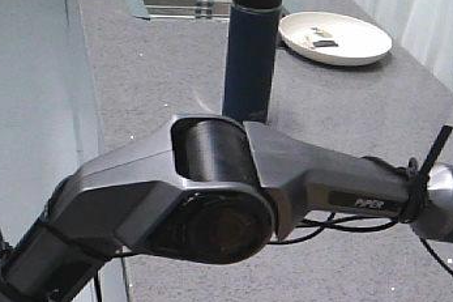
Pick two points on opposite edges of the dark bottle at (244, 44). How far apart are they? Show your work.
Real size ~ 6.7 cm
Endpoints: (227, 43), (275, 46)
Size in pixels = sqrt((275 - 227)**2 + (46 - 43)**2) = 48 px
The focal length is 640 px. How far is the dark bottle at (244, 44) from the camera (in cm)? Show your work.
Depth = focal length * real size / size in pixels = 640 * 6.7 / 48 = 89.3 cm
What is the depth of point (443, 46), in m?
1.215
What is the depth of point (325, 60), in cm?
120.1
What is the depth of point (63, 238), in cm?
40.7
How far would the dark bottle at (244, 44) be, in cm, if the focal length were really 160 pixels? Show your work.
Depth = focal length * real size / size in pixels = 160 * 6.7 / 48 = 22.3 cm
